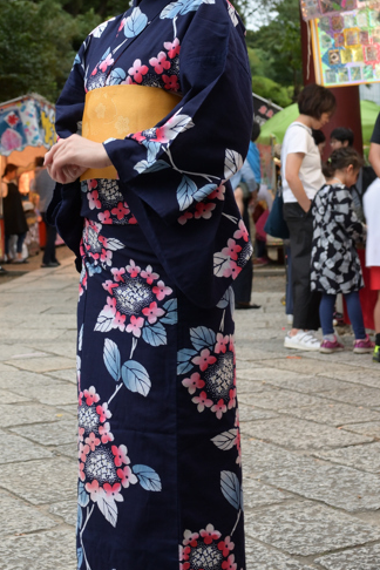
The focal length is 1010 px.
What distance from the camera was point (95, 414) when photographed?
2.12 metres

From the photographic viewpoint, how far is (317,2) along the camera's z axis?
8.02 metres

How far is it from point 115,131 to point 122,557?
2.84 feet

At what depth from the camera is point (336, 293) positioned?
258 inches

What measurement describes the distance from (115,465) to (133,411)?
12 centimetres

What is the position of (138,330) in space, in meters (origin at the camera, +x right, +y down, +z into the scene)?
(-0.10, 0.09, 2.06)

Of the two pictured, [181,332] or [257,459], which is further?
[257,459]

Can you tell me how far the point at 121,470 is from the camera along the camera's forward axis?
208 centimetres

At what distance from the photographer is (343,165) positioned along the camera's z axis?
648cm

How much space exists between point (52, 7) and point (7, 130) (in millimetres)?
8311

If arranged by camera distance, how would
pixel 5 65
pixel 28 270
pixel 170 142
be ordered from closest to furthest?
pixel 170 142 < pixel 28 270 < pixel 5 65

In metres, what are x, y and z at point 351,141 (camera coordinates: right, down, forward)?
(1.08, -0.97, 6.78)

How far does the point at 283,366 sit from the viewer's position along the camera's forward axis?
6.22 meters

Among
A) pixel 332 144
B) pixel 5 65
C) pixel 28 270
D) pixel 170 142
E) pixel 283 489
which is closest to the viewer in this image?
pixel 170 142

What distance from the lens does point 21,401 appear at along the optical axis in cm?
524

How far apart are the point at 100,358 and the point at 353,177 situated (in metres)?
4.64

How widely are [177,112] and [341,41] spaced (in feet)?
20.3

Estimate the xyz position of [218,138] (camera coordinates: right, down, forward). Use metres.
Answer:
(0.06, -0.30, 2.03)

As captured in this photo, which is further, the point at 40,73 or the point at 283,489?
the point at 40,73

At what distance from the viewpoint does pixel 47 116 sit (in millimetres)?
16092

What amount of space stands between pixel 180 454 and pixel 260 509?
1465mm

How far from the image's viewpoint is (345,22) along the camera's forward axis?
7822mm

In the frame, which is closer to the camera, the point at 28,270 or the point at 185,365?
the point at 185,365
